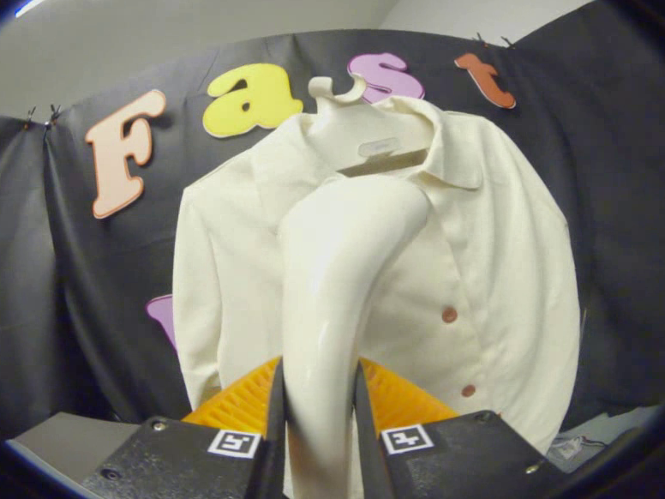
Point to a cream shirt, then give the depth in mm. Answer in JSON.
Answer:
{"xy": [505, 269], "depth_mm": 240}

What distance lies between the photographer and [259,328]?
0.688 feet

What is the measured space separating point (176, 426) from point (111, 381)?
0.709 metres

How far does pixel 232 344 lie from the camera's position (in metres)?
0.207

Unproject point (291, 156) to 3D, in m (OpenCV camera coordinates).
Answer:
(-0.035, -0.092, 0.229)

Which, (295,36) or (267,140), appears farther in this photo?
(295,36)

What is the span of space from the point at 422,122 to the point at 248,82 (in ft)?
1.831

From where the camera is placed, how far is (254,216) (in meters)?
0.224

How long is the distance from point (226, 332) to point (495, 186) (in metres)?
0.308

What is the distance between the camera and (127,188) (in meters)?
0.520

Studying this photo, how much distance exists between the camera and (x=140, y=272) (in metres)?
0.544

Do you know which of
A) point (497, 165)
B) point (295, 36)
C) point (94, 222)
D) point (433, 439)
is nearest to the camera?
point (433, 439)

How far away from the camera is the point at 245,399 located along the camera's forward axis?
9.5cm

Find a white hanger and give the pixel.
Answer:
(359, 128)

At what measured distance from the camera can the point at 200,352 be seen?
0.205 m

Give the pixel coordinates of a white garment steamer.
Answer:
(333, 269)

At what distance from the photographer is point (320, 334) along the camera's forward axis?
116 millimetres

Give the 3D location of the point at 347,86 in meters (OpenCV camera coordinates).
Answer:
(0.043, -0.487, 0.615)

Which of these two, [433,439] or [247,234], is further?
[247,234]

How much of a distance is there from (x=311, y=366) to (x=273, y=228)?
0.450 ft
